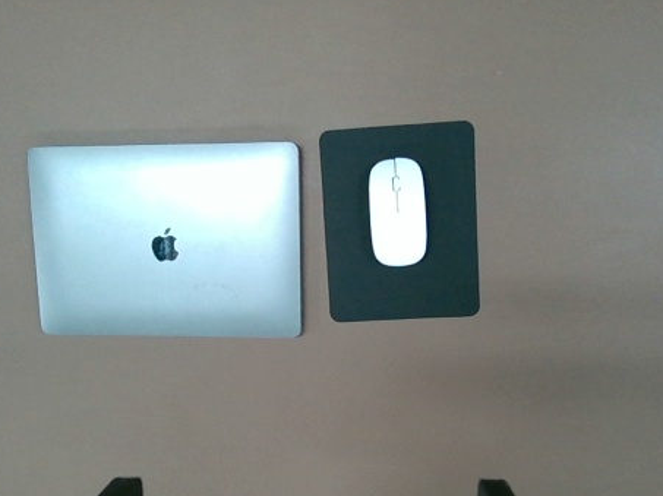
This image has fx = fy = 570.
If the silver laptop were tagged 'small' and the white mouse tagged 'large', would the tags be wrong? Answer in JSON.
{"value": "yes"}
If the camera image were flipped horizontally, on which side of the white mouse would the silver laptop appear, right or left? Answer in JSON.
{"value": "right"}
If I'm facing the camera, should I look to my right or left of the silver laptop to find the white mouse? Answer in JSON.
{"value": "left"}
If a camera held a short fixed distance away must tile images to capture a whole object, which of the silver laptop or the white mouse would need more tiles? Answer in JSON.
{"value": "the silver laptop"}
